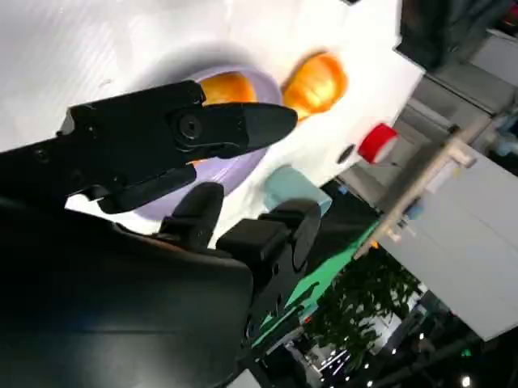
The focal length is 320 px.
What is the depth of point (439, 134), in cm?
196.6
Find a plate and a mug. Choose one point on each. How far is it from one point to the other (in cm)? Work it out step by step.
Plate: at (222, 173), depth ≈ 41.7 cm
Mug: at (291, 190), depth ≈ 51.6 cm
Difference in the image plane ≈ 10.2 cm
Depth difference = 51.6 − 41.7 = 9.9 cm
Total distance = √(difference in the image plane² + depth difference²) = √(10.2² + 9.9²) = 14.2 cm
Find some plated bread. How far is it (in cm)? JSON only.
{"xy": [224, 86], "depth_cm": 28.5}
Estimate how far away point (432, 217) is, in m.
2.171
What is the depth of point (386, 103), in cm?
66.3
